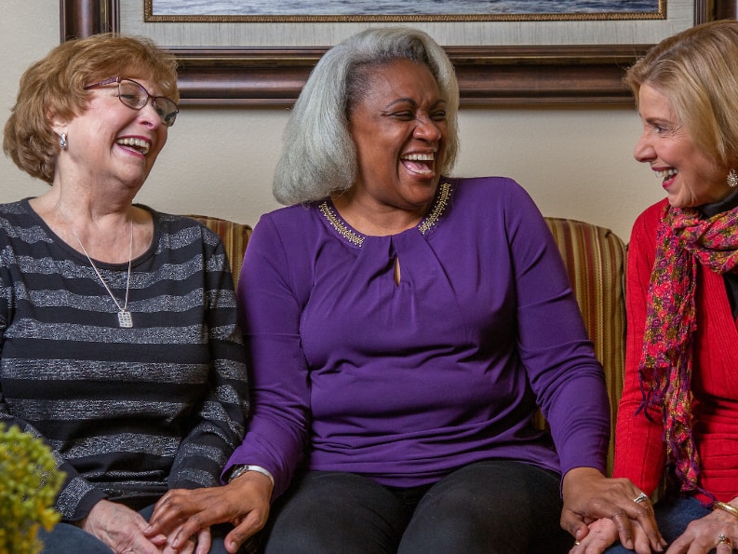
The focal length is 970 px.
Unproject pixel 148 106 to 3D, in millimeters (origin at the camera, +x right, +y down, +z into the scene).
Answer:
(-392, -303, 1742)

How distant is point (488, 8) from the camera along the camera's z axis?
2.19 m

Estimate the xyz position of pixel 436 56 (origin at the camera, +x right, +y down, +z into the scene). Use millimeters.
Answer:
(131, -430, 1896)

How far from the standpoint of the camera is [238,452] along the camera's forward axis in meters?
1.65

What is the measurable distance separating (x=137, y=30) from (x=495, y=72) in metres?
0.82

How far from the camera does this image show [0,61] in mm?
2239

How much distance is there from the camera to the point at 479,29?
7.21 feet

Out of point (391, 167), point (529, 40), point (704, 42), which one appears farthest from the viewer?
point (529, 40)

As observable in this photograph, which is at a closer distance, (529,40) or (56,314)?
(56,314)

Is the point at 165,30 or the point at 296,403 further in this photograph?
the point at 165,30

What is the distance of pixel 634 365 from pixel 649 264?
18cm

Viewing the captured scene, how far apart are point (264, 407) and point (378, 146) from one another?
0.53m

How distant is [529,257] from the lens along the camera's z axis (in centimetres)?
178

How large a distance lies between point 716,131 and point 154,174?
129 cm

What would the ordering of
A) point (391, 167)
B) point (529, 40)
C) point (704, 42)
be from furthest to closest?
1. point (529, 40)
2. point (391, 167)
3. point (704, 42)

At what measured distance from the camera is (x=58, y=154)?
1.77 metres

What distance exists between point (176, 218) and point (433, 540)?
800 millimetres

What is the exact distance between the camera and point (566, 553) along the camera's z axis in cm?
165

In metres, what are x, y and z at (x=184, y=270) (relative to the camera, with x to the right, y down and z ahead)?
(-0.33, -0.01, 1.74)

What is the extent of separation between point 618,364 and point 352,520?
0.76 metres

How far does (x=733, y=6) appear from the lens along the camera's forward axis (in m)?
2.17

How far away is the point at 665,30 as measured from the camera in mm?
2186
